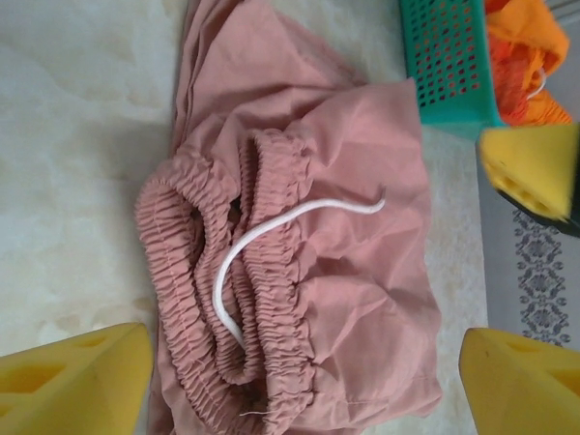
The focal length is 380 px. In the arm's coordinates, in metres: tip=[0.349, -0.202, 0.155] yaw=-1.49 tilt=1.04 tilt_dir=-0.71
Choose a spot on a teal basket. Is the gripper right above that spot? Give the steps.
Teal basket: pixel (447, 53)
Going straight down, the gripper lands at: (80, 312)
Offset right in the image ≈ 0.326 m
Offset up in the image ≈ 0.274 m
Image right, in the arm's axes = (cos(yaw), sin(yaw)) = (cos(-1.49), sin(-1.49)) = (0.081, -0.997)
Image up, in the arm's axes = (-sin(yaw), cos(yaw)) = (0.997, 0.081)
Move = offset right × image right + offset up × image up = 0.326 × (0.081, -0.997) + 0.274 × (0.997, 0.081) = (0.300, -0.303) m
Goal = tip + move = (0.349, -0.202) + (0.300, -0.303) = (0.649, -0.505) m
Length of the move = √(0.300² + (-0.303)²) = 0.426 m
Lined up (within 0.02 m)? 0.426 ≥ 0.02, so no
